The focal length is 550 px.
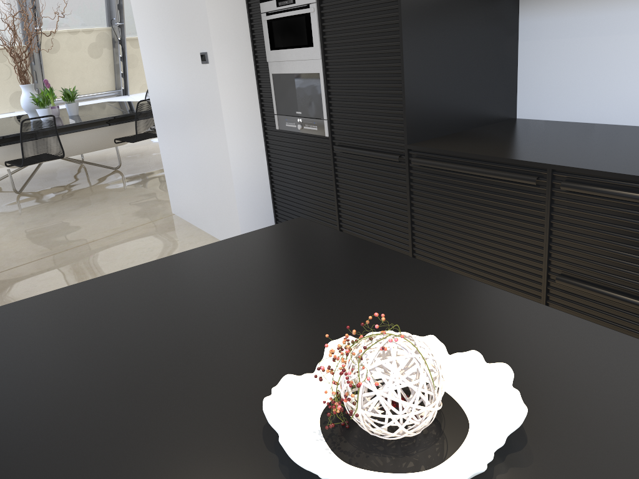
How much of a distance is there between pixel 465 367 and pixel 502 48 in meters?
2.43

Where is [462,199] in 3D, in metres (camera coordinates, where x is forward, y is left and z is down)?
(2.44, -0.63, -0.17)

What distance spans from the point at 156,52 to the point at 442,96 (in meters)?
2.57

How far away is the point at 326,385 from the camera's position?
2.80ft

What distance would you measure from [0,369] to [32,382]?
0.33 feet

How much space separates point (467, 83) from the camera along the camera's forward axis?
2761 millimetres

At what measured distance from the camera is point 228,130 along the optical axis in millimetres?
3613

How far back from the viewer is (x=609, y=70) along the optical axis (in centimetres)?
256

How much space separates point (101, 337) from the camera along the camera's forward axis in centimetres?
110

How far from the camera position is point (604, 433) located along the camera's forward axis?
28.0 inches

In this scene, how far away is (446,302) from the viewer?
109 centimetres

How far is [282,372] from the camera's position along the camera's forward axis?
0.91m

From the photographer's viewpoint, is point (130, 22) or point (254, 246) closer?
point (254, 246)

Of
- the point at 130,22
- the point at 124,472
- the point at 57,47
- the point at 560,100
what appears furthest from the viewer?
the point at 130,22

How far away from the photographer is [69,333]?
3.68 ft

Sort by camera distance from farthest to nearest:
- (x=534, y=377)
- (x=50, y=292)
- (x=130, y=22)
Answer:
(x=130, y=22) → (x=50, y=292) → (x=534, y=377)

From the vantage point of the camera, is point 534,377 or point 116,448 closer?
point 116,448

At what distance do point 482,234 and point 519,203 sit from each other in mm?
245

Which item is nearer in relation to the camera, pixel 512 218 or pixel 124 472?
pixel 124 472

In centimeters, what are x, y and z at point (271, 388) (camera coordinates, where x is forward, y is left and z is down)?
(88, 8, 24)

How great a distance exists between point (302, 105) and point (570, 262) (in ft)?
5.93

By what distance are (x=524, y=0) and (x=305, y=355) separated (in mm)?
2568

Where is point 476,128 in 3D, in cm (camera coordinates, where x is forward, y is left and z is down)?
(285, -81, -57)
